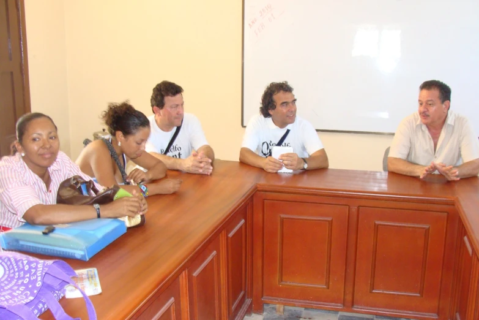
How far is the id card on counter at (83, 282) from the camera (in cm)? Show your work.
Edges: (65, 288), (101, 288)
True span: about 10.4 cm
Span in pixels = 101 - 65 = 36 px
Focal length: about 460 px
Depth = focal length * true span / span in pixels = 460 * 10.4 / 36 = 132.9 cm
